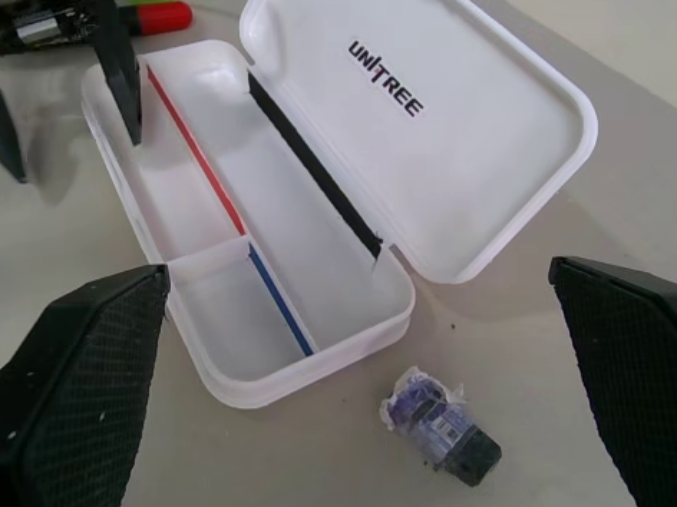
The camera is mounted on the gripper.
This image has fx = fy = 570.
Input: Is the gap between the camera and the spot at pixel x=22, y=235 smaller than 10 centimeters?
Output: No.
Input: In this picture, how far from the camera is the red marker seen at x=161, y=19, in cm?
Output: 33.2 centimeters.
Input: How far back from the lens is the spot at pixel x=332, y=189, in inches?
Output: 10.1 inches.
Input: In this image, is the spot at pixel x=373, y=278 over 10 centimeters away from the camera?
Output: Yes.
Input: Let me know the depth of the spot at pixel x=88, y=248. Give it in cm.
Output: 24.3 centimeters.
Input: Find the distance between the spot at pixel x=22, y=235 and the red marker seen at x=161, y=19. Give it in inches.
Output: 6.4 inches.
